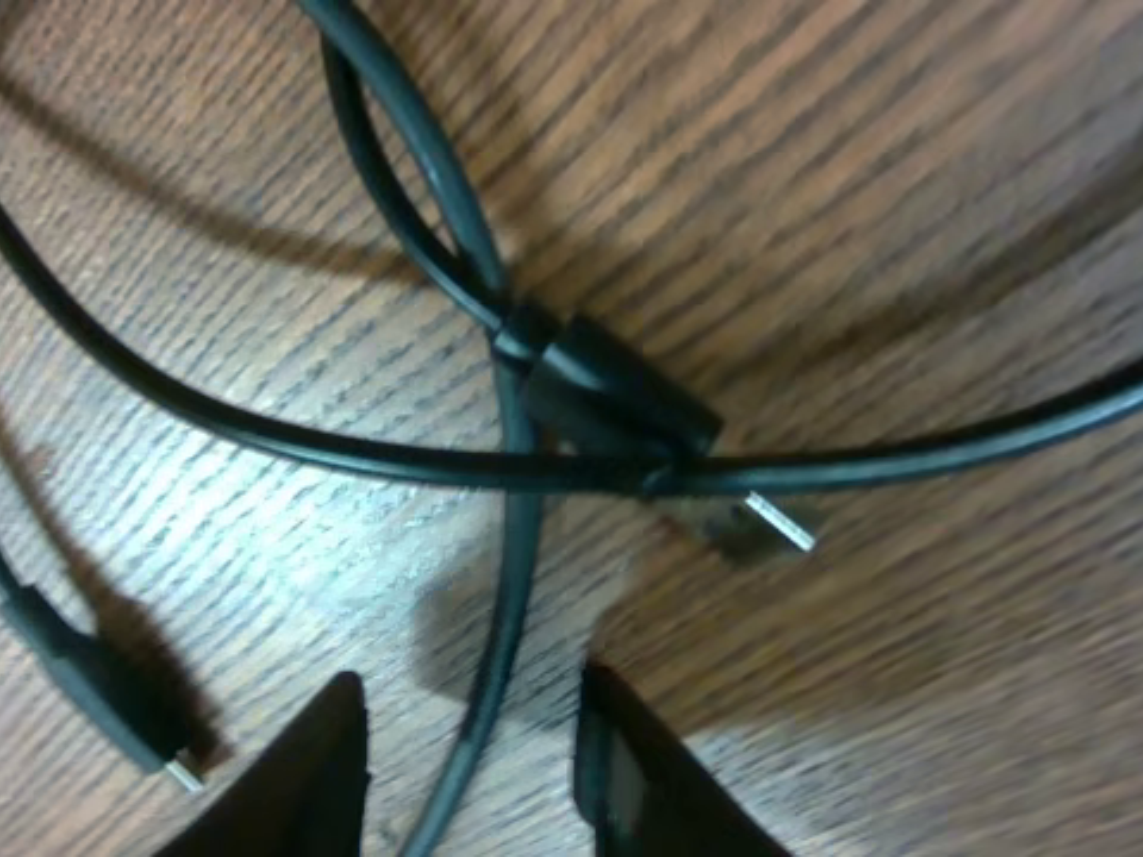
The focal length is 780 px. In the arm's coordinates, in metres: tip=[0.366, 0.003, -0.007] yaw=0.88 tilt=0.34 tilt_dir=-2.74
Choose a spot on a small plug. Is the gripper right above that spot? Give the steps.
Small plug: at (127, 705)
Where the gripper would land: (485, 702)
Gap right in the picture ≈ -0.057 m
Gap up in the picture ≈ -0.013 m
Picture right, in the arm's axes = (cos(yaw), sin(yaw)) = (cos(0.88), sin(0.88)) = (0.637, 0.771)
Picture up, in the arm's axes = (-sin(yaw), cos(yaw)) = (-0.771, 0.637)
Move = gap right × picture right + gap up × picture up = -0.057 × (0.637, 0.771) + (-0.013) × (-0.771, 0.637) = (-0.026, -0.052) m
New position = tip + move = (0.366, 0.003) + (-0.026, -0.052) = (0.340, -0.049) m
Distance to move = √((-0.026)² + (-0.052)²) = 0.058 m
Lined up (within 0.02 m)? 0.058 ≥ 0.02, so no
